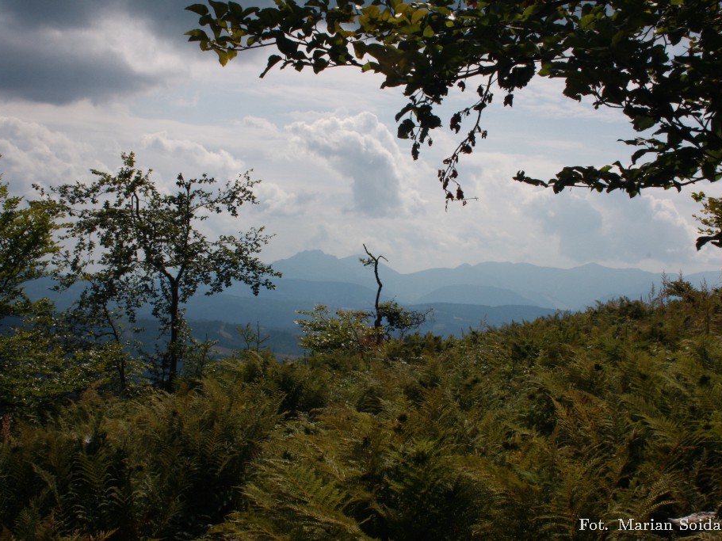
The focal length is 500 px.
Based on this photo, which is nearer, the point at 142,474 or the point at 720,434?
the point at 720,434

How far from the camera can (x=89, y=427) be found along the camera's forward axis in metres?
3.95

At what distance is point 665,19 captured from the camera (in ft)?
8.98

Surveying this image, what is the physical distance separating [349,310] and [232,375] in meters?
8.56

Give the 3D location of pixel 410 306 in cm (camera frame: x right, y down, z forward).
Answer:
(274, 202, 2779)

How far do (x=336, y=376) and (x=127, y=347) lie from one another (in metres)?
11.0

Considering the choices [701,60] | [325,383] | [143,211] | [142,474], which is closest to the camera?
[701,60]

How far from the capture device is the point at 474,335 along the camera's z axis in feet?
29.0

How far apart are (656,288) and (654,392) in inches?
357

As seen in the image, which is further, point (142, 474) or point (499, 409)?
point (499, 409)

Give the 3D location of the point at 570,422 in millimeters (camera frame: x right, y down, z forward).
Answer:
(1456, 1061, 3537)

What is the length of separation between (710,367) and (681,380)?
1.38 feet

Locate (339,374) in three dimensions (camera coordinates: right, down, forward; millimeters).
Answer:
(-327, 1571, 7588)

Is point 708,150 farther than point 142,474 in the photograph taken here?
No

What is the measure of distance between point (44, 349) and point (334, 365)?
7.27 meters

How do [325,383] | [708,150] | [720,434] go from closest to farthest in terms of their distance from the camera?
[708,150] → [720,434] → [325,383]

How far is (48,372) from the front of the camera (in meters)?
9.99

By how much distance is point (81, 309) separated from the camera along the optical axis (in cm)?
1637

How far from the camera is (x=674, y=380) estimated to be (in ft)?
12.8

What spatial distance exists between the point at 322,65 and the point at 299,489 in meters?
2.26

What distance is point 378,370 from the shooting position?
21.2 feet

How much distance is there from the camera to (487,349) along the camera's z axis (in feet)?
23.2

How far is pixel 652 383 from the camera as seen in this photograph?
161 inches
